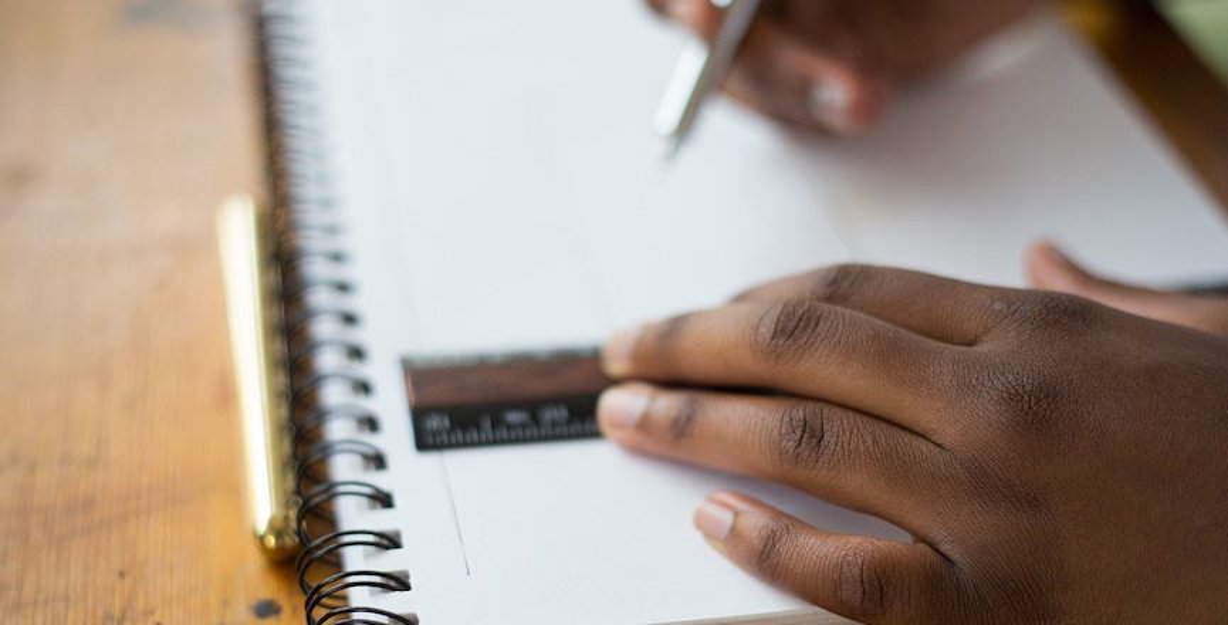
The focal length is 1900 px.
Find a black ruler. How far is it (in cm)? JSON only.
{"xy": [504, 398], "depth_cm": 47.9}
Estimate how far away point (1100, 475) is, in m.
0.426
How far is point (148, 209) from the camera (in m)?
0.545
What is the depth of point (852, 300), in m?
0.465
